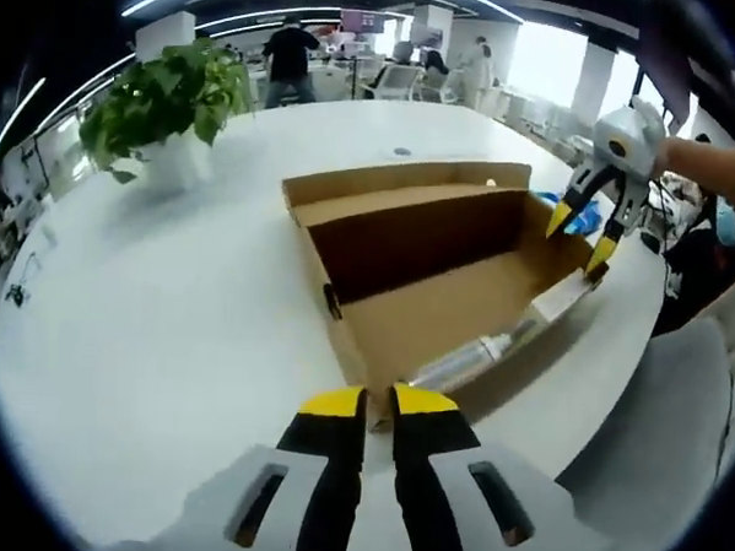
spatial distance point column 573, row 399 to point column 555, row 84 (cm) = 533.9
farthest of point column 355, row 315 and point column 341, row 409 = point column 355, row 315
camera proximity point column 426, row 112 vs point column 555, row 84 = point column 426, row 112
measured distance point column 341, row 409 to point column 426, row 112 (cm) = 102.3
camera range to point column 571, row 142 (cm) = 167.5
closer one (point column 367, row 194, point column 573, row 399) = point column 573, row 399
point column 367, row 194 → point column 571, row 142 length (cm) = 262.9
